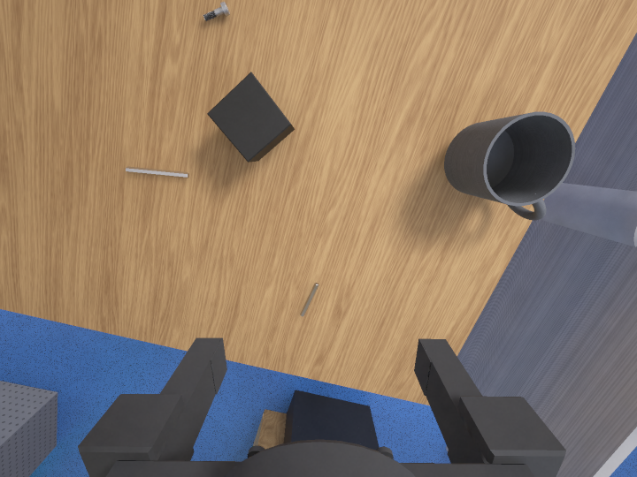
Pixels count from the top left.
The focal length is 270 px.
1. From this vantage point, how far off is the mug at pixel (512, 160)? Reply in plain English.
Around 33.1 cm.
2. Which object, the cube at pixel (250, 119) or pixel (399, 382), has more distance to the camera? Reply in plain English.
Farther: pixel (399, 382)
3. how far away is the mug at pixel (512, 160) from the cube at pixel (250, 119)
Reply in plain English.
Somewhere around 31.4 cm.
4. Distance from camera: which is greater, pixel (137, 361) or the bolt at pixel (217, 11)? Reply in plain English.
pixel (137, 361)
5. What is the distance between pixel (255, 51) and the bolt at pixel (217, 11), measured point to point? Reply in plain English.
Around 4.8 cm, point to point.
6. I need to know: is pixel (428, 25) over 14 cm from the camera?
Yes
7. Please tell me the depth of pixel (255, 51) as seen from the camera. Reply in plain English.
It's roughly 29.4 cm from the lens.
